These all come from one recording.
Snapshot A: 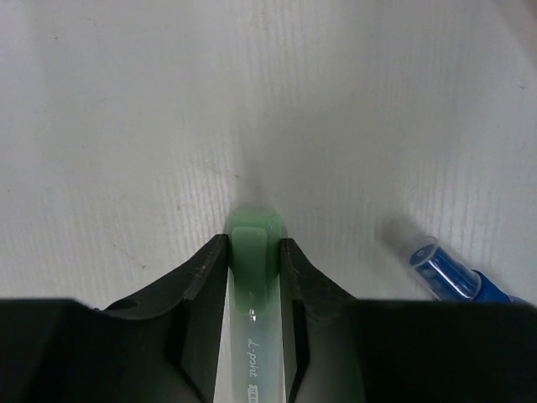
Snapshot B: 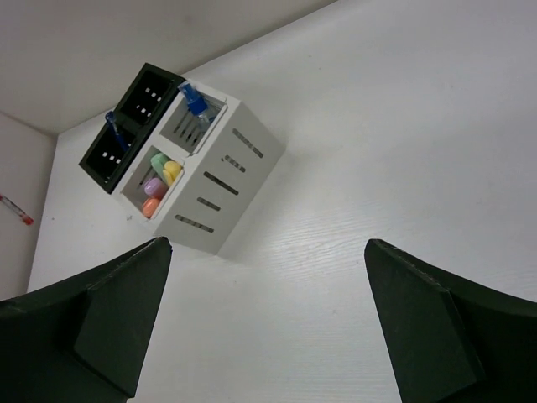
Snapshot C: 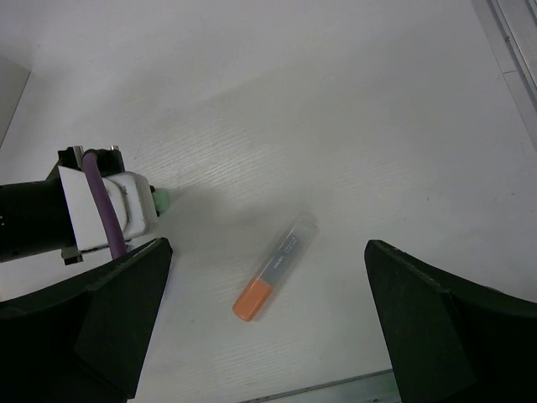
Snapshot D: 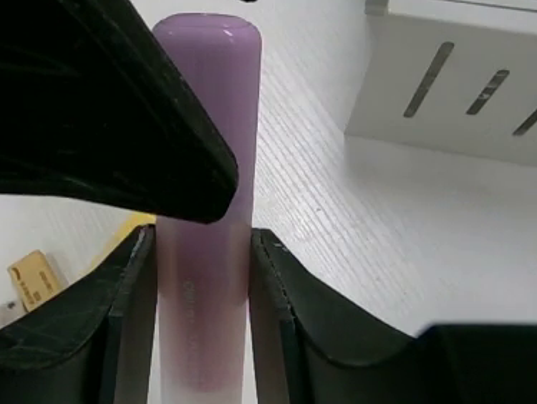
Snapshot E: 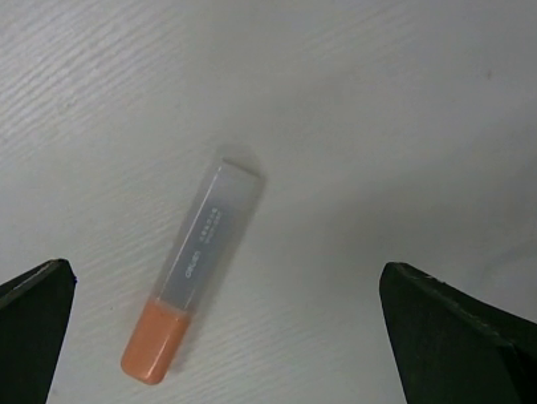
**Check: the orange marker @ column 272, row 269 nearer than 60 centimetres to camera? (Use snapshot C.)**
Yes

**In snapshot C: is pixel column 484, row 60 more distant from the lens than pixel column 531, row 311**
Yes

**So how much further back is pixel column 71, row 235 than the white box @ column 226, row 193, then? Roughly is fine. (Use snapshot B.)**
Pixel column 71, row 235 sits 23 centimetres further back.

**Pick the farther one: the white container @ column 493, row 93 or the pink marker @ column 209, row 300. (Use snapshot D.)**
The white container sits farther back.

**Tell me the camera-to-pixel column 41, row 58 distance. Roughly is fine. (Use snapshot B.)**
Close to 61 centimetres.

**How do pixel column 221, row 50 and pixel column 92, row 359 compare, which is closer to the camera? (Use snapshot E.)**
I'd say pixel column 221, row 50.

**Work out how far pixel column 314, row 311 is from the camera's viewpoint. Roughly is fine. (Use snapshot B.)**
Estimated at 39 centimetres.

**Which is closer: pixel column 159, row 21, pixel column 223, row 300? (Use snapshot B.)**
That would be pixel column 223, row 300.

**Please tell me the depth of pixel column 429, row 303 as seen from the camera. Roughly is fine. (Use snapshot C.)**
I'd say 9 centimetres.

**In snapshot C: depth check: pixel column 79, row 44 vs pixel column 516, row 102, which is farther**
I think pixel column 79, row 44.

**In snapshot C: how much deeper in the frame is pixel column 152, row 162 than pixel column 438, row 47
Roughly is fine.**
6 centimetres, approximately.

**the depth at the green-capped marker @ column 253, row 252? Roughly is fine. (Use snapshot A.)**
14 centimetres, roughly.

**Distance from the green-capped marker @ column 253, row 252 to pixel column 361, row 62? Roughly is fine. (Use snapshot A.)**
Roughly 9 centimetres in a straight line.

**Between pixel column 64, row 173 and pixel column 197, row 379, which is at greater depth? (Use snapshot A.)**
Pixel column 64, row 173 is the more distant one.

